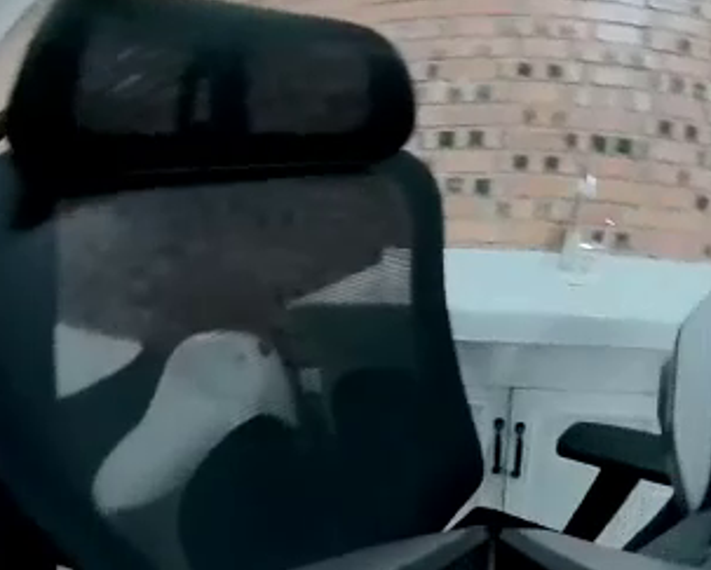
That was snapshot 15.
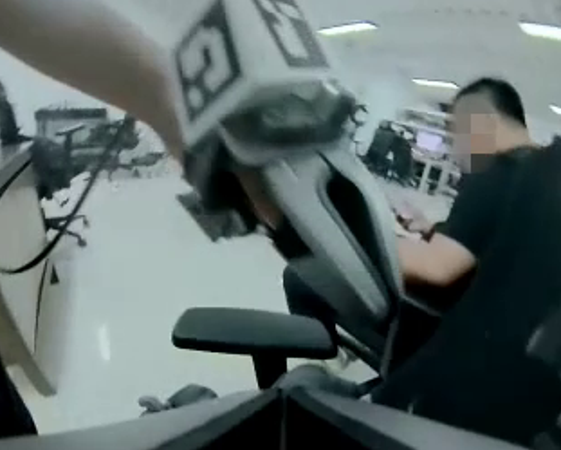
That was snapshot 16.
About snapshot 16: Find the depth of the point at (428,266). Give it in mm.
roughly 526 millimetres
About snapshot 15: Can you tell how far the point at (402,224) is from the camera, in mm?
roughly 429 millimetres
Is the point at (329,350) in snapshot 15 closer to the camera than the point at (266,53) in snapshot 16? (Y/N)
N
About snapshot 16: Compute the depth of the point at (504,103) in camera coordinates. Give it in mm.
roughly 607 millimetres
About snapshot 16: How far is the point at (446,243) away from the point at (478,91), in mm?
roughly 488 millimetres
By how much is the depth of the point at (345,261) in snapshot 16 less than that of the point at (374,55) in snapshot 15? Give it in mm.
237 millimetres
